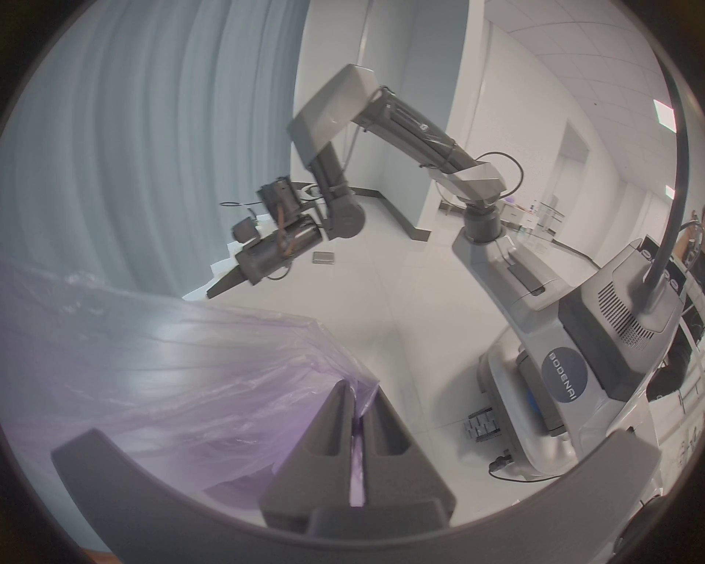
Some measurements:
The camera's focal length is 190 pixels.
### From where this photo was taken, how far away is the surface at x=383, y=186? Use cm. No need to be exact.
About 195 centimetres from the camera.

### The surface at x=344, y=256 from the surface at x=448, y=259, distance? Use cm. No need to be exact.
They're about 71 centimetres apart.

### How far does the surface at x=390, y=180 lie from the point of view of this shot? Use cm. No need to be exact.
178 centimetres.

